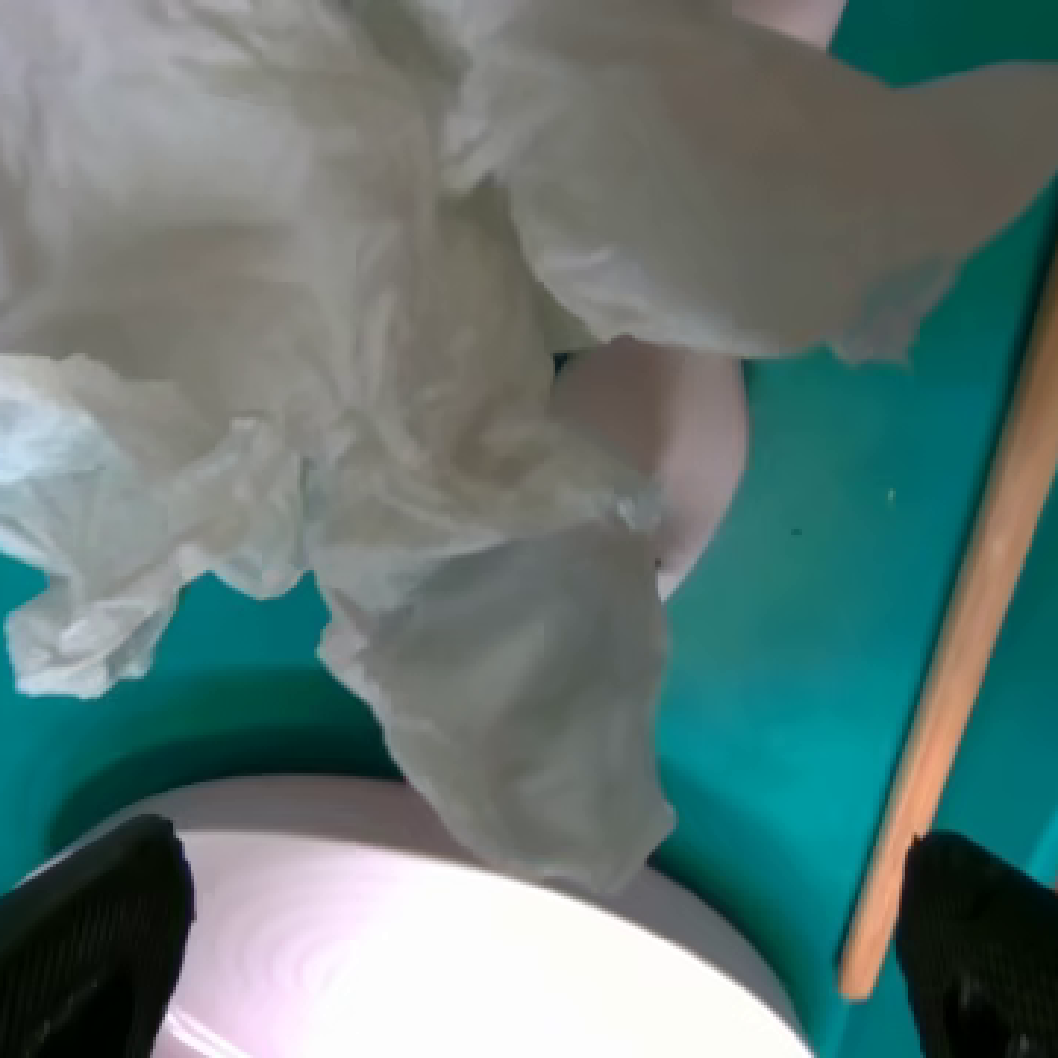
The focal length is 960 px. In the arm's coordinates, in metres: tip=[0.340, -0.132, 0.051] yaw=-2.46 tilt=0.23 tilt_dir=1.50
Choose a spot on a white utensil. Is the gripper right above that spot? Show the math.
White utensil: pixel (689, 468)
Spot straight below the gripper: (552, 790)
Error right in the picture ≈ 0.011 m
Error up in the picture ≈ 0.022 m
Picture right, in the arm's axes = (cos(yaw), sin(yaw)) = (cos(-2.46), sin(-2.46)) = (-0.777, -0.630)
Picture up, in the arm's axes = (-sin(yaw), cos(yaw)) = (0.630, -0.777)
Move = error right × picture right + error up × picture up = 0.011 × (-0.777, -0.630) + 0.022 × (0.630, -0.777) = (0.005, -0.024) m
Target = tip + move = (0.340, -0.132) + (0.005, -0.024) = (0.345, -0.156) m
Length of the move = √(0.005² + (-0.024)²) = 0.025 m
Lined up (within 0.02 m)? 0.025 ≥ 0.02, so no
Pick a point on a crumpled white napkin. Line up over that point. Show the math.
Crumpled white napkin: pixel (339, 383)
Spot straight below the gripper: (552, 790)
Error right in the picture ≈ -0.023 m
Error up in the picture ≈ 0.042 m
Picture right, in the arm's axes = (cos(yaw), sin(yaw)) = (cos(-2.46), sin(-2.46)) = (-0.777, -0.630)
Picture up, in the arm's axes = (-sin(yaw), cos(yaw)) = (0.630, -0.777)
Move = error right × picture right + error up × picture up = -0.023 × (-0.777, -0.630) + 0.042 × (0.630, -0.777) = (0.044, -0.018) m
Target = tip + move = (0.340, -0.132) + (0.044, -0.018) = (0.384, -0.150) m
Length of the move = √(0.044² + (-0.018)²) = 0.048 m
Lined up before the move (within 0.02 m)? 0.048 ≥ 0.02, so no
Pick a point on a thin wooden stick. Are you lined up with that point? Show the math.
Thin wooden stick: pixel (1027, 504)
Spot straight below the gripper: (552, 790)
Error right in the picture ≈ 0.053 m
Error up in the picture ≈ 0.016 m
Picture right, in the arm's axes = (cos(yaw), sin(yaw)) = (cos(-2.46), sin(-2.46)) = (-0.777, -0.630)
Picture up, in the arm's axes = (-sin(yaw), cos(yaw)) = (0.630, -0.777)
Move = error right × picture right + error up × picture up = 0.053 × (-0.777, -0.630) + 0.016 × (0.630, -0.777) = (-0.031, -0.046) m
Target = tip + move = (0.340, -0.132) + (-0.031, -0.046) = (0.309, -0.178) m
Length of the move = √((-0.031)² + (-0.046)²) = 0.055 m
Lined up (within 0.02 m)? 0.055 ≥ 0.02, so no
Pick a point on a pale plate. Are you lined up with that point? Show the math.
Pale plate: pixel (456, 941)
Spot straight below the gripper: (552, 790)
Error right in the picture ≈ -0.027 m
Error up in the picture ≈ -0.112 m
Picture right, in the arm's axes = (cos(yaw), sin(yaw)) = (cos(-2.46), sin(-2.46)) = (-0.777, -0.630)
Picture up, in the arm's axes = (-sin(yaw), cos(yaw)) = (0.630, -0.777)
Move = error right × picture right + error up × picture up = -0.027 × (-0.777, -0.630) + (-0.112) × (0.630, -0.777) = (-0.050, 0.104) m
Target = tip + move = (0.340, -0.132) + (-0.050, 0.104) = (0.290, -0.028) m
Length of the move = √((-0.050)² + 0.104²) = 0.115 m
Lined up (within 0.02 m)? 0.115 ≥ 0.02, so no
